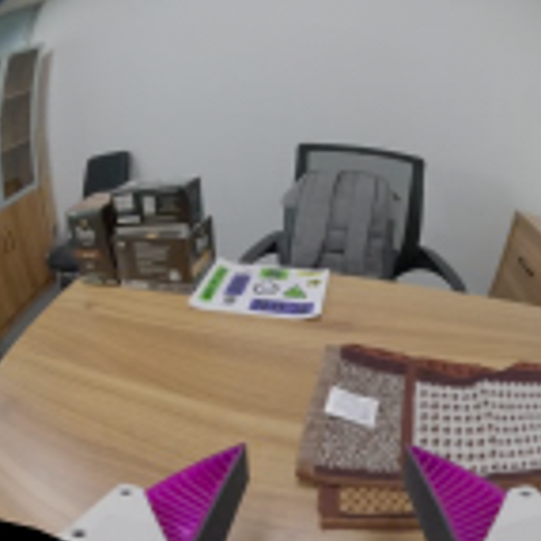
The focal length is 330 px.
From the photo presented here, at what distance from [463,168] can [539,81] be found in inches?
27.75

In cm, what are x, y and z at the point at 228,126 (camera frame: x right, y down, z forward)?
(-22.8, -71.4, 152.5)

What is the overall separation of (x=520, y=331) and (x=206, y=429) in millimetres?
468

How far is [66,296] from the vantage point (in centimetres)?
51.4

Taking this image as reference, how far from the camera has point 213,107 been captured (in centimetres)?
149.3

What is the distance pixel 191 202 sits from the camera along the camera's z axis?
0.46 meters

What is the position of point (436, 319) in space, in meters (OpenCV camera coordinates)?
(0.239, 0.066, 0.432)

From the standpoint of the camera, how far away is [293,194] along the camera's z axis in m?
0.95

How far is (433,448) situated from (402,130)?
144.9 cm

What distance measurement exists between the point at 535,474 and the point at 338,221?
780 mm

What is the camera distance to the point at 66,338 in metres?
0.42

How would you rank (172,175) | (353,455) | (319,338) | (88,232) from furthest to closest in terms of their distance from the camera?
(172,175)
(88,232)
(319,338)
(353,455)

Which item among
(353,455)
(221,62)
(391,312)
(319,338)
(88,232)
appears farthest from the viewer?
(221,62)

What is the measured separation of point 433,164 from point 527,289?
2.499ft

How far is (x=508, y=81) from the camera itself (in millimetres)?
1068

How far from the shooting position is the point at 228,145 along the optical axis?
157.2cm

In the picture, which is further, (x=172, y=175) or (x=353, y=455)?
(x=172, y=175)

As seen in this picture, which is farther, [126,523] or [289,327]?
[289,327]

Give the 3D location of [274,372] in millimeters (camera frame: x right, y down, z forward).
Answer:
(2, 113, 359)

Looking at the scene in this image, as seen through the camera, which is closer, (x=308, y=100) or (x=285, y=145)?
(x=308, y=100)

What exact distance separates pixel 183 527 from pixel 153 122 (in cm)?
185.8

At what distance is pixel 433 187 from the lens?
4.693ft

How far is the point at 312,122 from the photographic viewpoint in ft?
4.71
